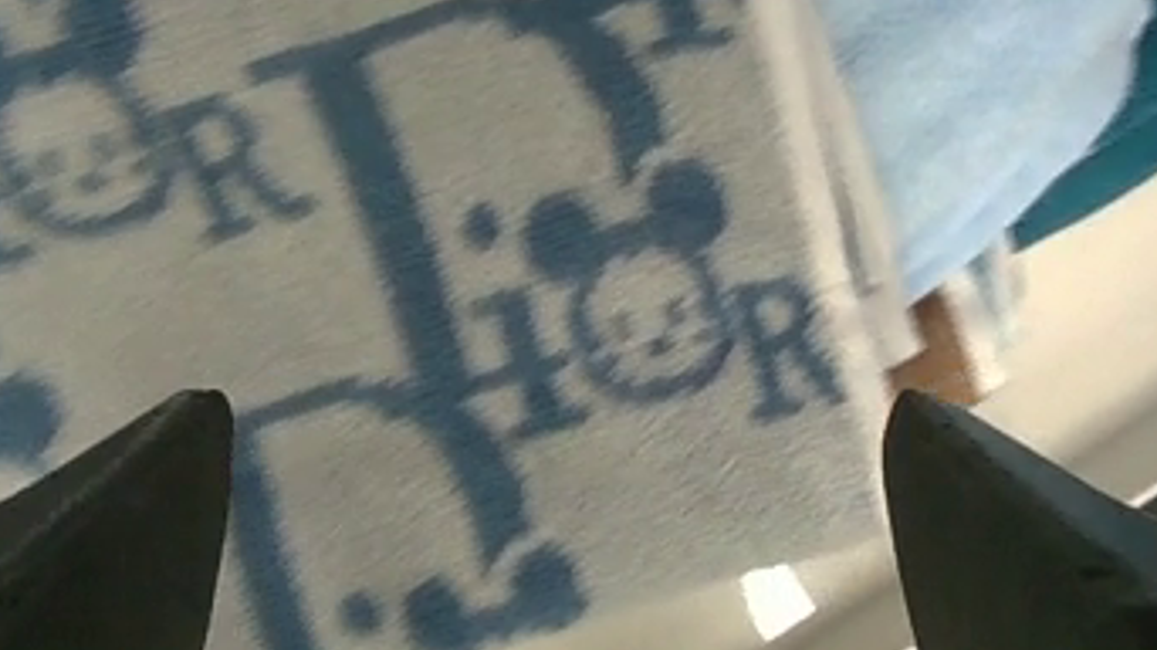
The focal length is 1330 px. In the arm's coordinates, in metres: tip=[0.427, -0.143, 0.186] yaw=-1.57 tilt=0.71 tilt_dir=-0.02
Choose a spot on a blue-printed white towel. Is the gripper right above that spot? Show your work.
Blue-printed white towel: pixel (411, 130)
Where the gripper would land: (553, 318)
Error right in the picture ≈ -0.021 m
Error up in the picture ≈ 0.030 m
Picture right, in the arm's axes = (cos(yaw), sin(yaw)) = (cos(-1.57), sin(-1.57)) = (0.001, -1.000)
Picture up, in the arm's axes = (-sin(yaw), cos(yaw)) = (1.000, 0.001)
Move = error right × picture right + error up × picture up = -0.021 × (0.001, -1.000) + 0.030 × (1.000, 0.001) = (0.030, 0.021) m
Goal = tip + move = (0.427, -0.143) + (0.030, 0.021) = (0.457, -0.122) m
Length of the move = √(0.030² + 0.021²) = 0.037 m
Lined up (within 0.02 m)? 0.037 ≥ 0.02, so no
